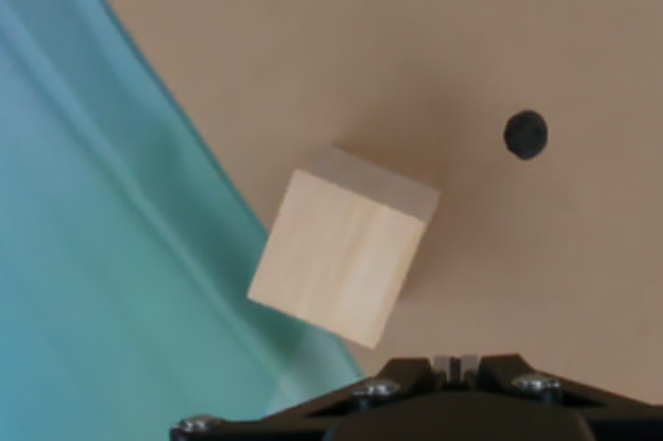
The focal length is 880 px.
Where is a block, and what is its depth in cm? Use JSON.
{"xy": [357, 209], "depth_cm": 36.0}
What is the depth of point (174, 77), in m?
0.418
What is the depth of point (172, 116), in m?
0.422
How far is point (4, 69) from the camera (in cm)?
42.6
